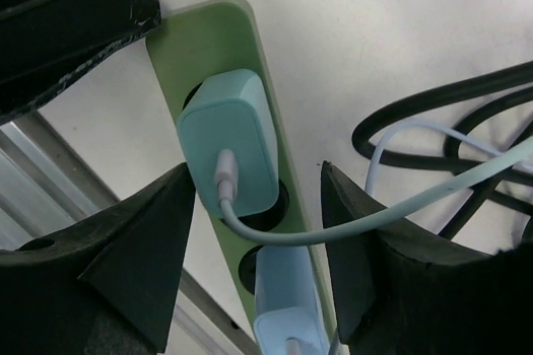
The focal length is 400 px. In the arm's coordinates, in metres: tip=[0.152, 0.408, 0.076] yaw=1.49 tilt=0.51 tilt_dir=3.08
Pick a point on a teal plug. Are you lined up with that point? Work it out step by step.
Teal plug: pixel (226, 115)
Where the gripper would land: (256, 172)
Gap right in the image ~ -0.008 m
Gap up in the image ~ 0.025 m
Image right, in the arm's axes = (cos(yaw), sin(yaw)) = (cos(1.49), sin(1.49)) = (0.081, 0.997)
Image up, in the arm's axes = (-sin(yaw), cos(yaw)) = (-0.997, 0.081)
Move = gap right * image right + gap up * image up = -0.008 * (0.081, 0.997) + 0.025 * (-0.997, 0.081) = (-0.026, -0.006) m
Target = tip + move = (0.152, 0.408) + (-0.026, -0.006) = (0.126, 0.402) m
Length of the move = sqrt((-0.026)**2 + (-0.006)**2) = 0.027 m
Lined up (within 0.02 m)? 0.027 >= 0.02, so no
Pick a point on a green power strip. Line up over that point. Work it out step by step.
Green power strip: pixel (208, 39)
Where the gripper would land: (256, 172)
Gap right in the image ~ -0.021 m
Gap up in the image ~ 0.044 m
Image right, in the arm's axes = (cos(yaw), sin(yaw)) = (cos(1.49), sin(1.49)) = (0.081, 0.997)
Image up, in the arm's axes = (-sin(yaw), cos(yaw)) = (-0.997, 0.081)
Move = gap right * image right + gap up * image up = -0.021 * (0.081, 0.997) + 0.044 * (-0.997, 0.081) = (-0.046, -0.017) m
Target = tip + move = (0.152, 0.408) + (-0.046, -0.017) = (0.106, 0.391) m
Length of the move = sqrt((-0.046)**2 + (-0.017)**2) = 0.049 m
Already lined up (within 0.02 m)? 0.049 >= 0.02, so no
